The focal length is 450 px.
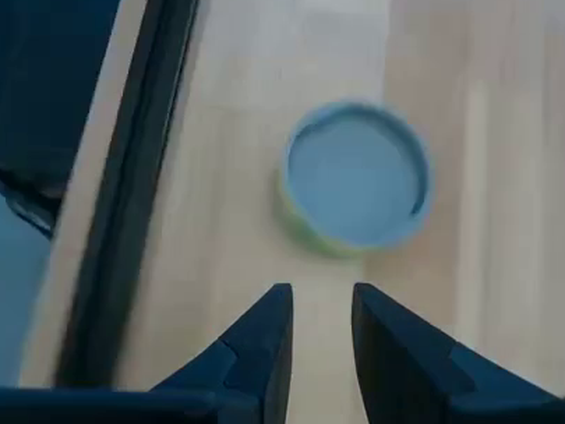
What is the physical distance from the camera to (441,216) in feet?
0.731

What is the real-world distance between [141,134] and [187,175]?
28 millimetres

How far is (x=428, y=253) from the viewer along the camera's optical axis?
0.713 ft

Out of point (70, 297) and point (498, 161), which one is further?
point (498, 161)

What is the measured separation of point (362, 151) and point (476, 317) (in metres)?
0.097

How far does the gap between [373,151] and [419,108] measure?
0.195ft

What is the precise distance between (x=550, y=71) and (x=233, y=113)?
180 millimetres

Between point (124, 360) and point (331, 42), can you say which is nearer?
point (124, 360)

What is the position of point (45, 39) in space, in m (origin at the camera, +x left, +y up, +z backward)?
(0.306, 0.222, -0.580)

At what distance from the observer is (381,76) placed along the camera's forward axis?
237 millimetres

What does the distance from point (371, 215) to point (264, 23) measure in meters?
0.118

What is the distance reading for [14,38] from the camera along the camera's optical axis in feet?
1.886

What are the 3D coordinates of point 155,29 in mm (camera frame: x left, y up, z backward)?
(58, 82, -205)

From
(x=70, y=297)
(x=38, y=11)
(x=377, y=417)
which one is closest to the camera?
(x=377, y=417)

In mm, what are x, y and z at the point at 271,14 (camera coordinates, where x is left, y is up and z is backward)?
(6, 102, -235)

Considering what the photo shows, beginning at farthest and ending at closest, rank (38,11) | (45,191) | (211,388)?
(45,191)
(38,11)
(211,388)

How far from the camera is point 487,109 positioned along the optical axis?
9.55 inches

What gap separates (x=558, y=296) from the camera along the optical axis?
222 millimetres

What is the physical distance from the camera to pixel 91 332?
0.173 metres

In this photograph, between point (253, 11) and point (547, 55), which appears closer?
point (253, 11)

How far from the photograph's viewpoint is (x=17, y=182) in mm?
624

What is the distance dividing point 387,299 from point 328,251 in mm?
112

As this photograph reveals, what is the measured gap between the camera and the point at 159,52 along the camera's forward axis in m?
0.205
